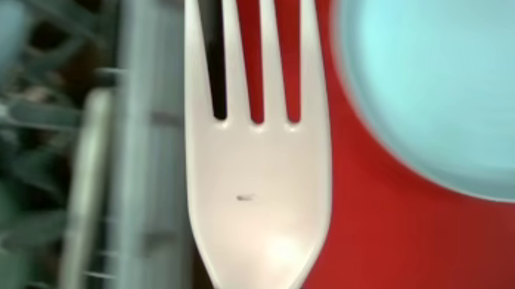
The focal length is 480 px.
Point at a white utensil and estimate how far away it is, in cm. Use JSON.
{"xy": [257, 162], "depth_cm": 8.5}
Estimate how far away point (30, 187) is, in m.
0.255
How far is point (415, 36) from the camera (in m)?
0.263
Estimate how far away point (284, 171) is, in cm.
8.6
